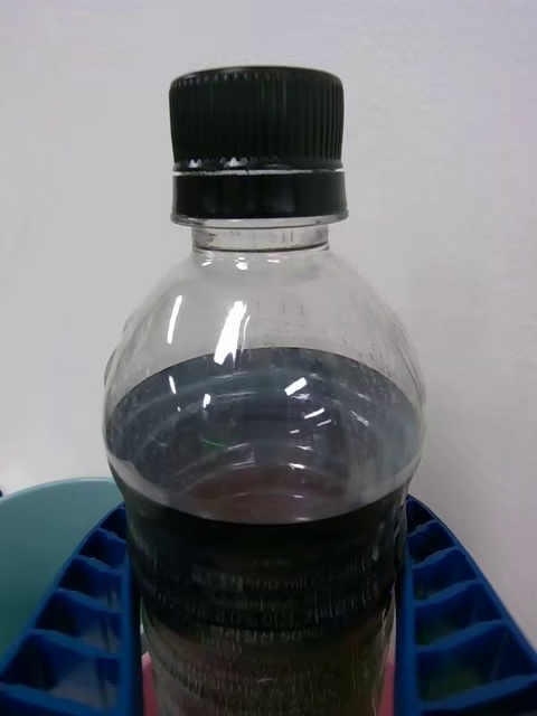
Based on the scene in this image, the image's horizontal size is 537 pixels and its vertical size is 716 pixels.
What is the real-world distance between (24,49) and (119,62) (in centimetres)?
8.7

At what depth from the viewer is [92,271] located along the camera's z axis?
1.177 ft

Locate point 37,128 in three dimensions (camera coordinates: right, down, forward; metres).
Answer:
(-0.173, -0.178, 0.331)

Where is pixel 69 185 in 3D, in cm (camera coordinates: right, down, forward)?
(-15.0, -13.6, 33.7)

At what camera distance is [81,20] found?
0.285 m

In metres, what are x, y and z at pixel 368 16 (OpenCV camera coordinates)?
(0.053, -0.176, 0.221)

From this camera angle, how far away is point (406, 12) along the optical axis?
0.702 ft

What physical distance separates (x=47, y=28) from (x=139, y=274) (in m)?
0.174

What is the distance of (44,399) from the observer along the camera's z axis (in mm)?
459

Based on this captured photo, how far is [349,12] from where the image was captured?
224 mm

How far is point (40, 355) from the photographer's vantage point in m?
0.435

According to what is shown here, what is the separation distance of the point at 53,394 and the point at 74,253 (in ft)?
0.526

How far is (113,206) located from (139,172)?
3.6 cm

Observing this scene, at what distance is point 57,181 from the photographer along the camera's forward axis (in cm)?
34.1

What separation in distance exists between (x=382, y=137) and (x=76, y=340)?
11.83 inches

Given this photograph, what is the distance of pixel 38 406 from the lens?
1.540ft

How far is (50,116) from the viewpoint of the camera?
0.322 metres

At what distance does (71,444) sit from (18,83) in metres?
0.328
